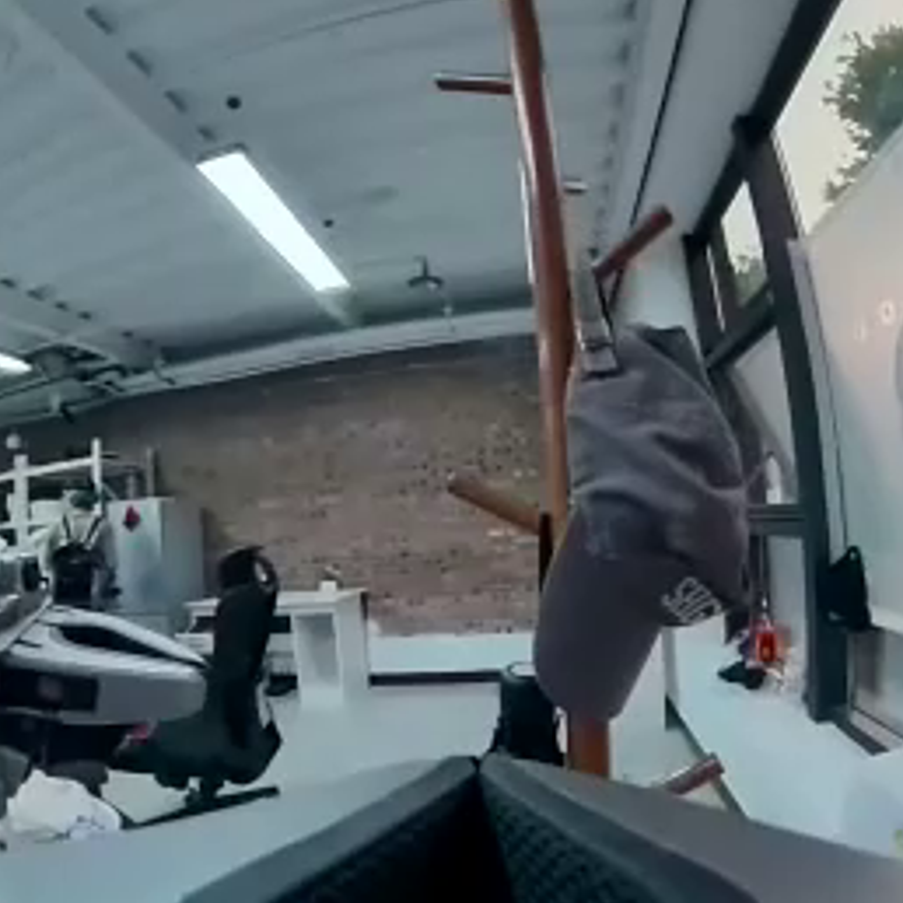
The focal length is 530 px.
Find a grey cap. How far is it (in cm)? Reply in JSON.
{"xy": [649, 554], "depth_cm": 29.1}
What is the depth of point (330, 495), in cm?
400.9
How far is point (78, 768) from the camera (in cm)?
24.3
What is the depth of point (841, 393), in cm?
150.6
